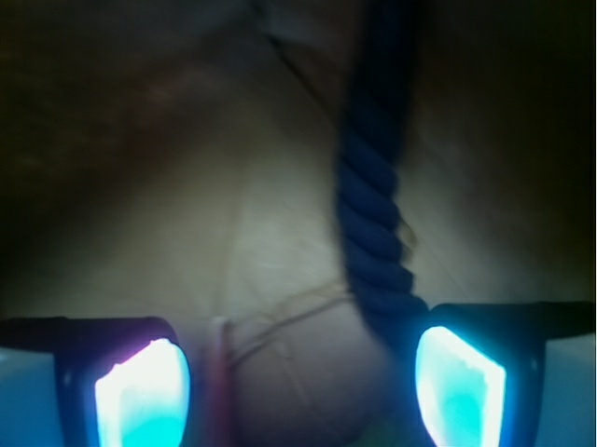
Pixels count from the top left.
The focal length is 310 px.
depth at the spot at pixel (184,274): 4.3 inches
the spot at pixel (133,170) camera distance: 4.6 inches
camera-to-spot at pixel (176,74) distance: 4.8 inches
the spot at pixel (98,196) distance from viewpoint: 4.5 inches
